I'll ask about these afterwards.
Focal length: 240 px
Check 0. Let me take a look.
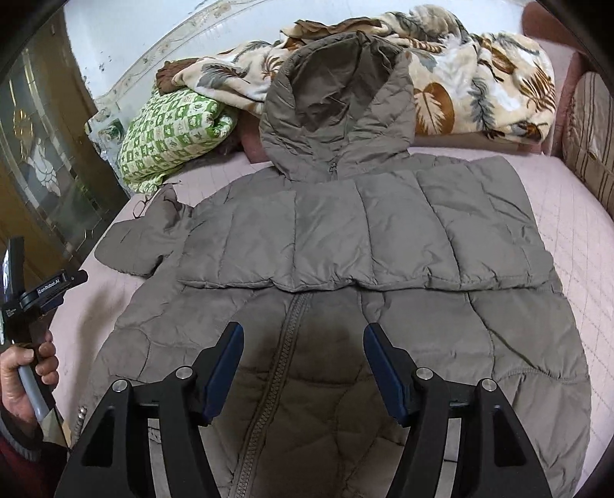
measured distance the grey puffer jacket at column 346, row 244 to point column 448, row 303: 9.8 cm
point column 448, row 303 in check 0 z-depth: 15.6 cm
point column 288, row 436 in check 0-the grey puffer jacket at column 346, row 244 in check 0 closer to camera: Point column 288, row 436 in check 0
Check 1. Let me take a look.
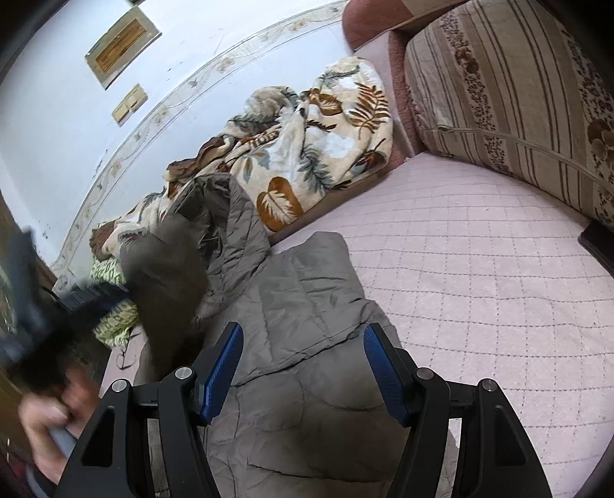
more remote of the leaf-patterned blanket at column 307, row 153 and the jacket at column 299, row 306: The leaf-patterned blanket
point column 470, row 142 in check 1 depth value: 33.6 cm
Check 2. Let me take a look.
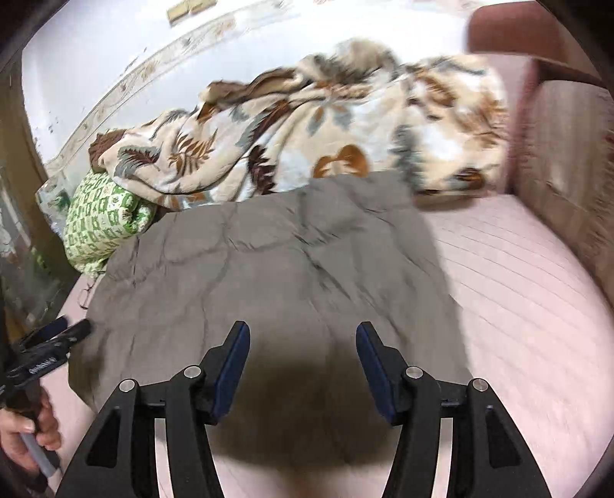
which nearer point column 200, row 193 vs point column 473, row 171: Point column 473, row 171
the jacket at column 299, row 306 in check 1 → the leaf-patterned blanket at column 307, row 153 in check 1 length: 36.5 cm
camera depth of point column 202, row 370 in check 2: 7.2 cm
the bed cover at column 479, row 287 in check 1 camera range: 21.6 cm
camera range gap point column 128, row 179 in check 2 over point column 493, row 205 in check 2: 5.9 cm
